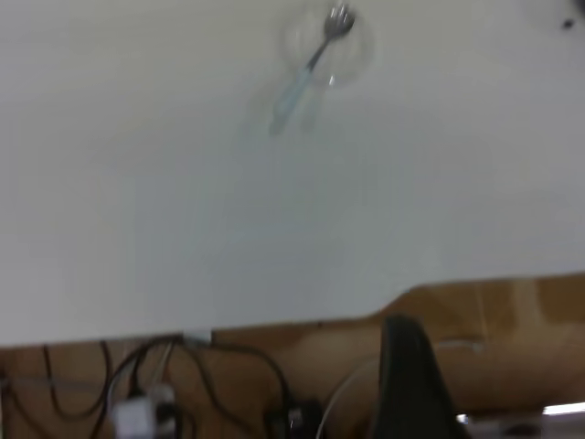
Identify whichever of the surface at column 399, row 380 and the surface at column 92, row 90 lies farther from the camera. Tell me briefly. The surface at column 92, row 90 is farther.
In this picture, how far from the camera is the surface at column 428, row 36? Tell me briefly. The surface at column 428, row 36 sits about 53.5 centimetres away.
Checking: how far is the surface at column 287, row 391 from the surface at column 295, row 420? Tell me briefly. It's about 6.0 centimetres.
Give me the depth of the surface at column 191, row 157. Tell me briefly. Depth: 50.6 centimetres.
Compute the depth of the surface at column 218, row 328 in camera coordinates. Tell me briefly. Roughly 47.9 centimetres from the viewpoint.
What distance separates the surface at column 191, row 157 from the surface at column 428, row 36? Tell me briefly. Roughly 25.1 centimetres.
